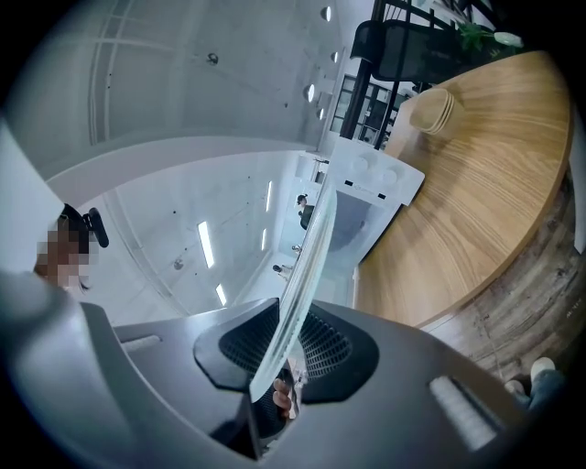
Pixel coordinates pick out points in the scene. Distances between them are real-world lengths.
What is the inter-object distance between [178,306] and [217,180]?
3.286 m

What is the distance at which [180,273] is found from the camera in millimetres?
2700

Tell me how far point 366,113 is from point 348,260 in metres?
4.933

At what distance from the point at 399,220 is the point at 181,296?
4.365m

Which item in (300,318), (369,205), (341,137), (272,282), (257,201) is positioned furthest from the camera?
(272,282)

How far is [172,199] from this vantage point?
6.896ft

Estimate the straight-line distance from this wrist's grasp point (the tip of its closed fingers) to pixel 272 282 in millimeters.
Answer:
5991

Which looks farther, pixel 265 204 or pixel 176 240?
pixel 265 204

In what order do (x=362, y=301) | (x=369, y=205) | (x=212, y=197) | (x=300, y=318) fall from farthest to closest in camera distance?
(x=212, y=197), (x=369, y=205), (x=362, y=301), (x=300, y=318)

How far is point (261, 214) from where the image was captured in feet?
17.807

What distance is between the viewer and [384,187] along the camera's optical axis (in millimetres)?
306

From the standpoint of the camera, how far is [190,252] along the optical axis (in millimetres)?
2900

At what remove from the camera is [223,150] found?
1.304 m

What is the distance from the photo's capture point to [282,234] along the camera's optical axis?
599.5 cm

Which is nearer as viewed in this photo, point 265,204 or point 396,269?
point 396,269

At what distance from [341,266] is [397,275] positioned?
0.873ft

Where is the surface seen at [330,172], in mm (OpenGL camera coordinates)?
(97, 150, -332)

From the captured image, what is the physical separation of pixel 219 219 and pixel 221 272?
187.9 centimetres

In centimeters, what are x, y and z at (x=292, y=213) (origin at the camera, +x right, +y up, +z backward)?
(0.5, 69.3, -553.0)

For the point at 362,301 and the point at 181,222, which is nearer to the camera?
the point at 362,301

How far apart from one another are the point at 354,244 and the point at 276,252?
19.459 feet

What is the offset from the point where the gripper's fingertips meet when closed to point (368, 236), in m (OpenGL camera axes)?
(0.273, 0.033, -0.340)

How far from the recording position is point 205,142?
1037 mm

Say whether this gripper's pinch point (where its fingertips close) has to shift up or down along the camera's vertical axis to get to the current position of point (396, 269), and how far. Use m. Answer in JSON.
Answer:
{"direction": "down", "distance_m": 0.047}

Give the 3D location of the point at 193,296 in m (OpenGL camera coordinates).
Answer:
(-2.828, -1.874, -3.247)

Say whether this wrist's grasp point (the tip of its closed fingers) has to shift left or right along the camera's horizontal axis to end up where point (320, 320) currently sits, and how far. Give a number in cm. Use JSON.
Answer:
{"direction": "right", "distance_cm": 2.5}

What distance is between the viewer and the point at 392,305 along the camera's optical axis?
0.258m
